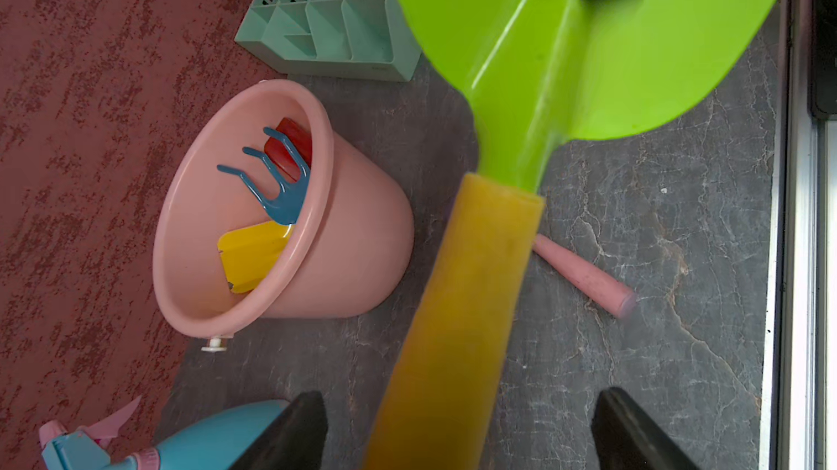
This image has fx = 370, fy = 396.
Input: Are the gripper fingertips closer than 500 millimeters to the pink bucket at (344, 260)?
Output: yep
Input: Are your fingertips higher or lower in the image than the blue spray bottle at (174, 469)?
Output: In the image, the fingertips appear higher than the blue spray bottle at (174, 469).
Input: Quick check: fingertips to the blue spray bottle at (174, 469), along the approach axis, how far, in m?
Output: About 0.132 meters, forward only.
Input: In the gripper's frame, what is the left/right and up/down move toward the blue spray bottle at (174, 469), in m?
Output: To center the blue spray bottle at (174, 469) on the tool axis, the gripper moves 0.256 meters to the left and 0.267 meters down.
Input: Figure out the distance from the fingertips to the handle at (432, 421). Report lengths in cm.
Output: The gap is 3.2 centimeters.
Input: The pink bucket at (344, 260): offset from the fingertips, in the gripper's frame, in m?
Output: The fingertips will meet the pink bucket at (344, 260) after a gripper-frame move of 0.101 meters to the left, 0.107 meters down and 0.207 meters forward.
